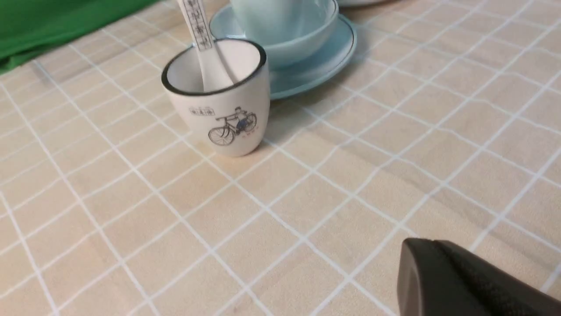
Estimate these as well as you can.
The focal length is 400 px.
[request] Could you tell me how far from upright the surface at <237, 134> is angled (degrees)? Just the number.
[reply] 14
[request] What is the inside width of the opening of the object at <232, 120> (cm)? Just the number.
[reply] 7
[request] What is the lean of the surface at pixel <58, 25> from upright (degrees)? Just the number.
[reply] 16
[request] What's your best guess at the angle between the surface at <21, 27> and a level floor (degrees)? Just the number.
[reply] 86
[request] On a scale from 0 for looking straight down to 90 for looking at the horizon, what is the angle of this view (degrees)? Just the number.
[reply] 47
